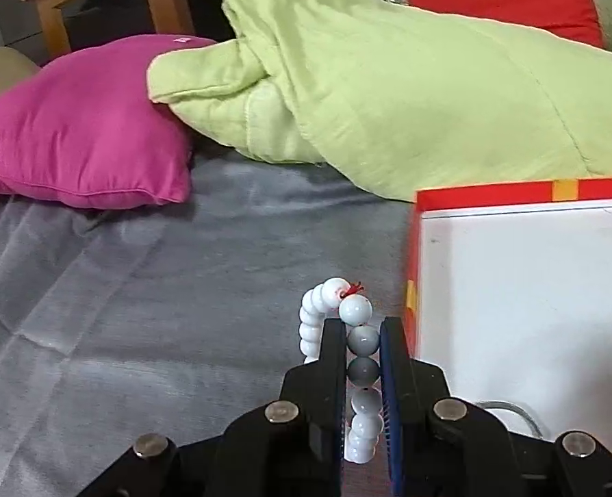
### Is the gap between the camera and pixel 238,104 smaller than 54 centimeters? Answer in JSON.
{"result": true}

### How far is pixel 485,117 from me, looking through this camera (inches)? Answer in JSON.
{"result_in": 13.6}

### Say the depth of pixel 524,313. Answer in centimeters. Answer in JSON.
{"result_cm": 26.0}

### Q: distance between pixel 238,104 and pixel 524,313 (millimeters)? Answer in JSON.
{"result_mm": 338}

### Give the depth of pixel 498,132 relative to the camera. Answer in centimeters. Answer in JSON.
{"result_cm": 34.8}

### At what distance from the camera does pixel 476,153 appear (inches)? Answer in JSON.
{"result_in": 14.3}

